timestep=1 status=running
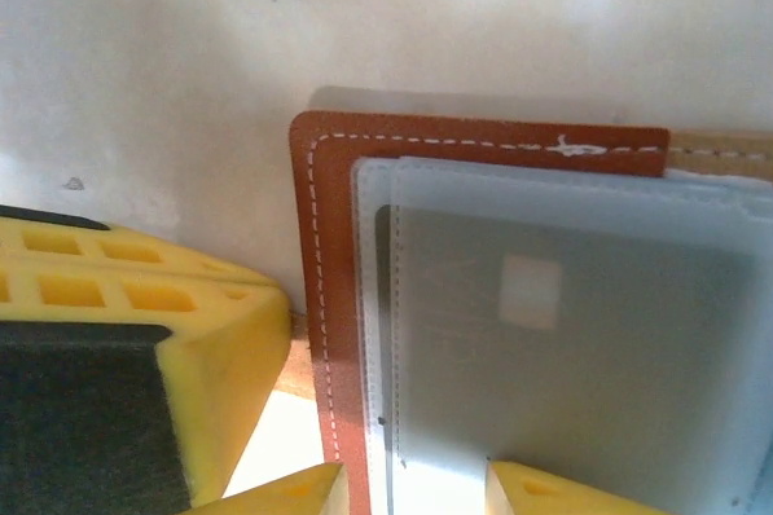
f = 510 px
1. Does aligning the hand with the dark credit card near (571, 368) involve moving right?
Yes.
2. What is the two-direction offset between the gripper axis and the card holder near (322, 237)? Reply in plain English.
Just 1.7 centimetres left and 4.2 centimetres up.
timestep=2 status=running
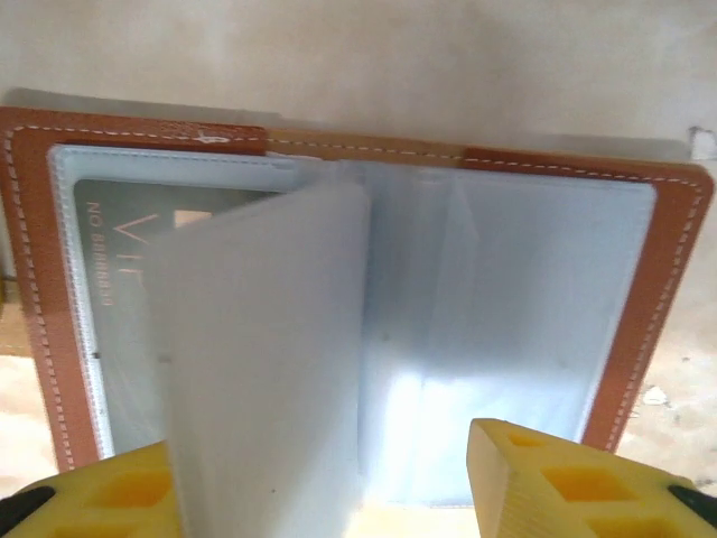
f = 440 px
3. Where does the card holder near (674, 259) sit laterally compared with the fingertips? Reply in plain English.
It comes to 8.2 centimetres right.
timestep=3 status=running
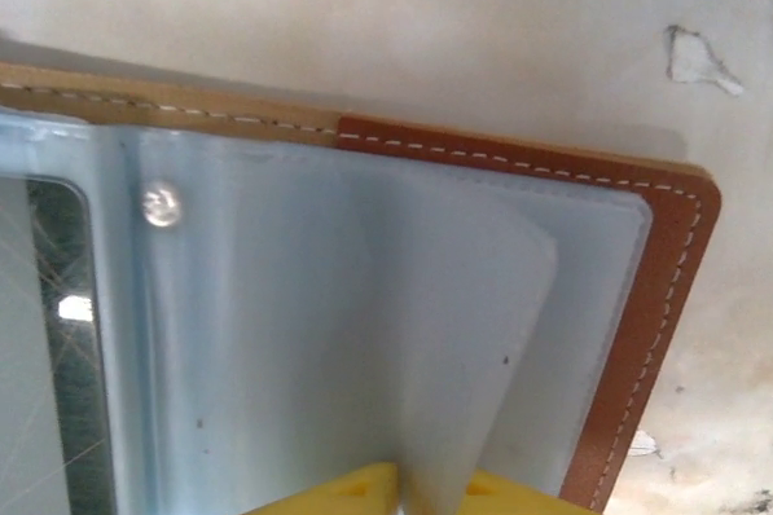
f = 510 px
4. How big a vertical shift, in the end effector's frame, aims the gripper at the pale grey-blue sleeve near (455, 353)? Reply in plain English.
Jog 2.8 centimetres up.
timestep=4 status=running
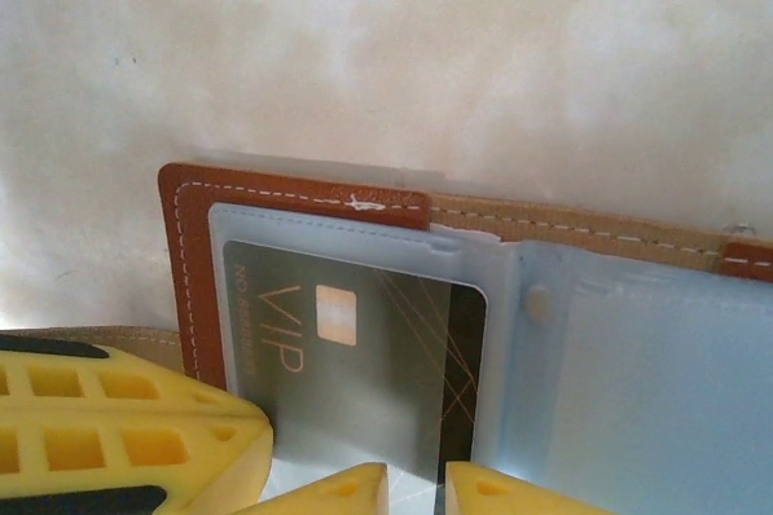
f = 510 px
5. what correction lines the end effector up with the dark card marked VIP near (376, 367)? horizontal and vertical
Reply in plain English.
It needs 0.8 centimetres left and 1.7 centimetres up.
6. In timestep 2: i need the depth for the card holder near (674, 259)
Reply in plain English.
It's about 11.4 centimetres away.
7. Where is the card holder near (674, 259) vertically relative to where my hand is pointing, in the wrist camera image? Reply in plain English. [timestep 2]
The card holder near (674, 259) is 2.6 centimetres up.
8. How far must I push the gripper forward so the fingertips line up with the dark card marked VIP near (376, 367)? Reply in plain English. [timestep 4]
The dark card marked VIP near (376, 367): 1.4 centimetres.
